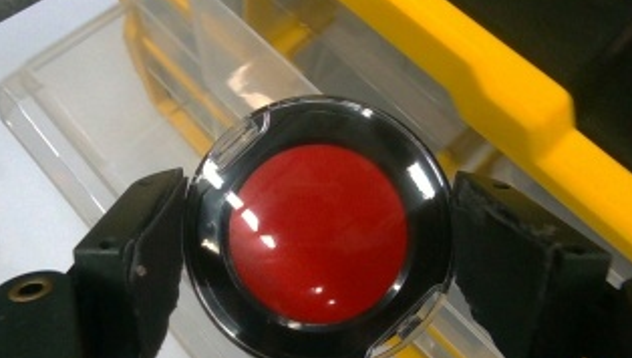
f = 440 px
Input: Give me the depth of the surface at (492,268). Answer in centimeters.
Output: 8.5 cm.
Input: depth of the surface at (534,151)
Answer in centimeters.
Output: 12.4 cm.
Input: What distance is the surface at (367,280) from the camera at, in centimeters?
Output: 8.8 cm.
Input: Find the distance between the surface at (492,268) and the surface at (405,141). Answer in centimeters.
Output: 2.9 cm.
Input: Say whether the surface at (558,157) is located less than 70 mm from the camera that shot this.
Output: Nope.
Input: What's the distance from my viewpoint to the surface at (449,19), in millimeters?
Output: 129 mm.
